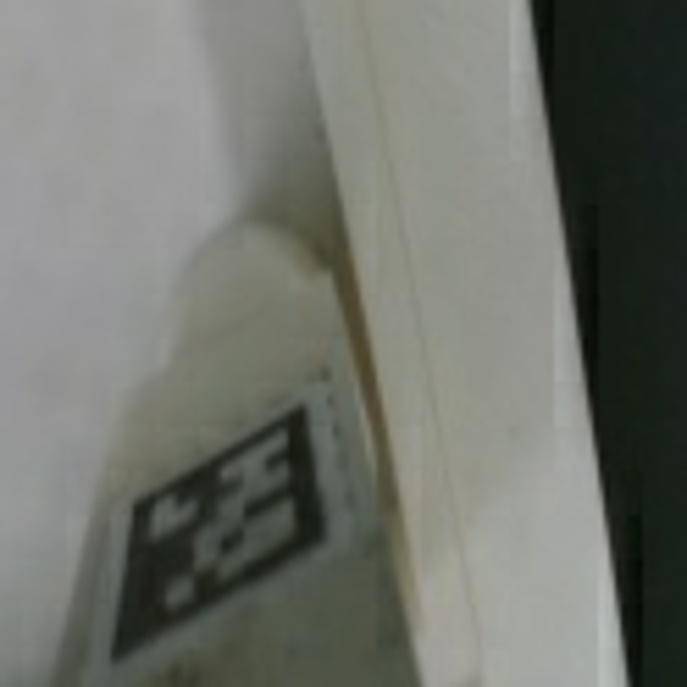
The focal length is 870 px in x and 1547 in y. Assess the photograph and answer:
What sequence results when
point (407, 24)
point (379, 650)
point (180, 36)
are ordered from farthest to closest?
point (180, 36)
point (407, 24)
point (379, 650)

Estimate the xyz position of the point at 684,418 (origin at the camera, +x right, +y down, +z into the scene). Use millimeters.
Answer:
(60, 7, 157)

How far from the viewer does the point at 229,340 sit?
11.3 centimetres

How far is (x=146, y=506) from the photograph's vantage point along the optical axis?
8.7cm

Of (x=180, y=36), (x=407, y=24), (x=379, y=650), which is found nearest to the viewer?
(x=379, y=650)

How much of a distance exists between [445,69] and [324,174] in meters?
0.031

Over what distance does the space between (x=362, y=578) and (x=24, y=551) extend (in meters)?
0.091

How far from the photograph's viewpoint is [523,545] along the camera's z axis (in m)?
0.126

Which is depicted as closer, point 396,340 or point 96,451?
point 396,340

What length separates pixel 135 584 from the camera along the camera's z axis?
0.276ft

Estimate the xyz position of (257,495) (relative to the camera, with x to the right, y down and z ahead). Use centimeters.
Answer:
(-0.9, 0.9, 8.7)

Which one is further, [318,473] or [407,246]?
[407,246]

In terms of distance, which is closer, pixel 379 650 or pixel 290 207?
pixel 379 650

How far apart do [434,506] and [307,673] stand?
0.191 feet

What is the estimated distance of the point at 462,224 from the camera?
0.118 metres

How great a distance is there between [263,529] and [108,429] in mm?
68

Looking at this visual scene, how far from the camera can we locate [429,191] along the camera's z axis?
116 millimetres

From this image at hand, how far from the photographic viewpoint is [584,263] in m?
0.150

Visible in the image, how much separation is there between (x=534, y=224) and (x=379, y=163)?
0.85 inches

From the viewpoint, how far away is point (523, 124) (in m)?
0.116

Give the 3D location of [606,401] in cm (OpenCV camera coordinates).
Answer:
(4.6, 0.6, 15.5)

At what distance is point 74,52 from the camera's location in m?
0.132
